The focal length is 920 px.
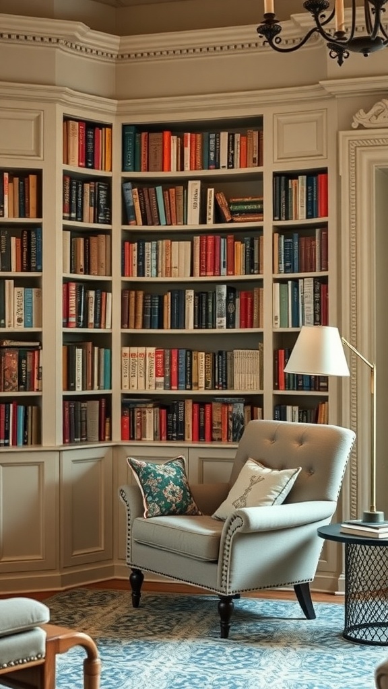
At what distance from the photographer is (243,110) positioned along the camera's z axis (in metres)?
5.39

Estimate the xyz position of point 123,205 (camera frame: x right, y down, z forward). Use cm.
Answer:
(-43, -85, 566)

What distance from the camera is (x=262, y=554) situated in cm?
432

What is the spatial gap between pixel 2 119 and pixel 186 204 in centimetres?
118

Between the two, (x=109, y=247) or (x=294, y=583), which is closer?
(x=294, y=583)

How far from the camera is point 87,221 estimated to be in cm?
550

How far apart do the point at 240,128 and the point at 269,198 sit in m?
0.60

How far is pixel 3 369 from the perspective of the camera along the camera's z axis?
208 inches

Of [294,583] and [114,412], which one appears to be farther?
[114,412]

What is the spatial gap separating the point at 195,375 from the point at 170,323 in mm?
348

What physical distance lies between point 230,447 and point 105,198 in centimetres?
168

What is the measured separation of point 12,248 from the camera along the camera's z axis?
5320 mm

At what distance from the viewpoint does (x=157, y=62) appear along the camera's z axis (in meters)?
5.52

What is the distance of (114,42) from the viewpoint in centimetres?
546

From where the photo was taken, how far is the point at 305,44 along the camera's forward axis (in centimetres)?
530

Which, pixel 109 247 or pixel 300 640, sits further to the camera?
pixel 109 247

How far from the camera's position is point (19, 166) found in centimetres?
526

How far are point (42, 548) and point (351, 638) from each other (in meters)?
1.88

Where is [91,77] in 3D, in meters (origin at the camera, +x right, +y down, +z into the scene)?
(-0.61, -1.59, 5.47)

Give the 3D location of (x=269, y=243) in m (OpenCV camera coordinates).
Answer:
(0.44, -0.59, 5.35)

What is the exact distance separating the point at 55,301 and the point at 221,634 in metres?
2.09
